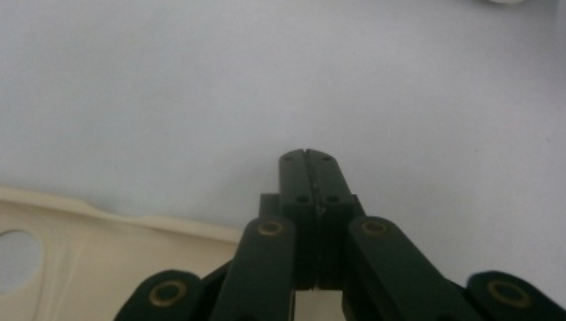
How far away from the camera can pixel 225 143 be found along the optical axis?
0.374 feet

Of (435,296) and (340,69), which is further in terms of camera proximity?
(340,69)

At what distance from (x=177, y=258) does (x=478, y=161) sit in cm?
11.7

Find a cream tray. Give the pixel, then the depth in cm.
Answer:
(72, 252), 8.2 cm

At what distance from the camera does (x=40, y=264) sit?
0.079m

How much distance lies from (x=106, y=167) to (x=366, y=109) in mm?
98

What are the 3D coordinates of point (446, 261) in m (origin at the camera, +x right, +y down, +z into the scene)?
(0.053, 0.033, 0.106)

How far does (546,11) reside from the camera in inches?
6.52

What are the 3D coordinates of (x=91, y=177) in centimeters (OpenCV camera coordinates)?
(-6.2, 0.6, 10.1)

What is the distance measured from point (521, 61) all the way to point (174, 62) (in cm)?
15.7

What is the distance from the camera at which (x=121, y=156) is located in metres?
0.105

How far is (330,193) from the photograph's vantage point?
7.7 centimetres

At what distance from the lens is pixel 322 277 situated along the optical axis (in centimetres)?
7.4

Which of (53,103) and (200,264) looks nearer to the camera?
(200,264)

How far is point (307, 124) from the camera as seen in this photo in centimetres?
12.2

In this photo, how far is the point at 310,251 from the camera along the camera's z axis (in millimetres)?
74

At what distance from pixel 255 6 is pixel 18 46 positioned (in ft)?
0.307

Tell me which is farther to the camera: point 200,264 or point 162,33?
point 162,33
